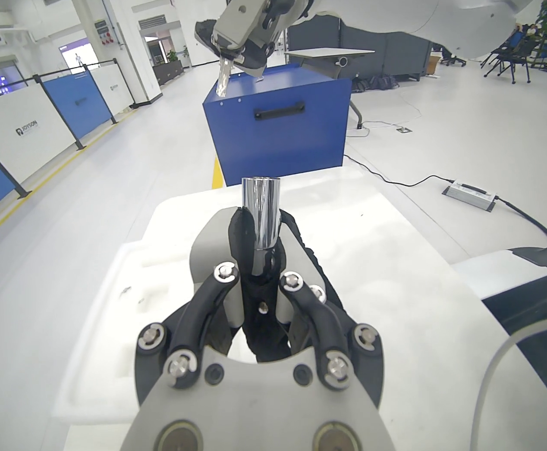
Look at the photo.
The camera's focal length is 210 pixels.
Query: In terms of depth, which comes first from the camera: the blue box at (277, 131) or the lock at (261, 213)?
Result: lock
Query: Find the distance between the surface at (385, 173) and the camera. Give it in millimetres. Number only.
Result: 1671
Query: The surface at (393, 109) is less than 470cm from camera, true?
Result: yes
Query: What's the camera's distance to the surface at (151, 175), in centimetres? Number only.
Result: 209.4
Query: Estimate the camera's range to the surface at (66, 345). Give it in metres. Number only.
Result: 0.871
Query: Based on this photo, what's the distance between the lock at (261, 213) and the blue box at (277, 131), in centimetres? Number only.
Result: 55.9
